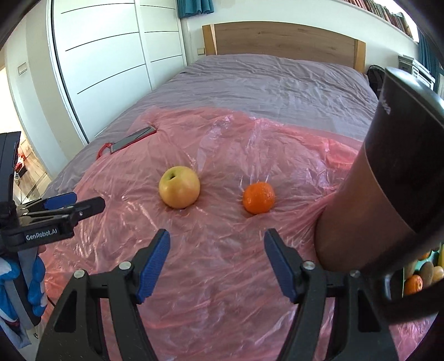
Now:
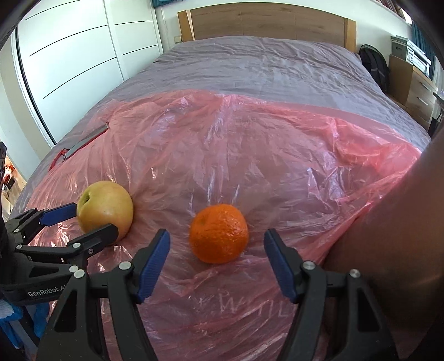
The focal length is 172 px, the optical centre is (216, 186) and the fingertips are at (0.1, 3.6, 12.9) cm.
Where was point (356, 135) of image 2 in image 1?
[342, 150]
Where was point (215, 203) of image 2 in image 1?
[255, 183]
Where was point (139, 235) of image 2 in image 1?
[206, 201]
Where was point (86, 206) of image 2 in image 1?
[173, 181]
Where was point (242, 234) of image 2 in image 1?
[272, 196]
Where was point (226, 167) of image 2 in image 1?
[260, 165]
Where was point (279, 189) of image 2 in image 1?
[290, 178]
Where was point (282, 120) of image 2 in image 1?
[293, 139]
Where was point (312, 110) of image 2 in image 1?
[314, 132]
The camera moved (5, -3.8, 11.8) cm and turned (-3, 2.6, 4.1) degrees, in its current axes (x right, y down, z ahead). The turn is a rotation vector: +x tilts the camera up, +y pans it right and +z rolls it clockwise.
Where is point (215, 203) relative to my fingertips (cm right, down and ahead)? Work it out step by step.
Same point in image 1: (255, 183)
Lens distortion: small
Corrected for the turn = (255, 183) rotated by (3, -2.6, -4.1) degrees = (246, 172)
Disparity in x = 246 - 215 = 31 px
Pixels from centre = 246 - 216 = 30 px
Depth = (focal length * move right - pixels from centre * move ahead) / disparity = (172 * 5 - 30 * 11.8) / 31 = (860 - 354) / 31 = 506 / 31 = 16.3 cm
Right of the camera = (x - centre x) * depth / focal length = (215 - 216) * 16.3 / 172 = -0.1 cm
Down from the camera = (y - centre y) * depth / focal length = (203 - 186) * 16.3 / 172 = 1.6 cm
Offset = (right, down, depth) - fingertips = (-0.1, 1.6, 16.3) - (0.1, 3.6, 12.9) = (-0.2, -2.0, 3.4) cm
Between the fingers? no
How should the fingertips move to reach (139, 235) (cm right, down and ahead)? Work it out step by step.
Same point in image 1: (206, 201)
Lens distortion: too large to triangulate
Depth: about 15.3 cm
Right of the camera: about -7.6 cm
Down from the camera: about 4.9 cm
Offset = (right, down, depth) - fingertips = (-7.6, 4.9, 15.3) - (0.1, 3.6, 12.9) = (-7.7, 1.3, 2.4) cm
Between the fingers? no
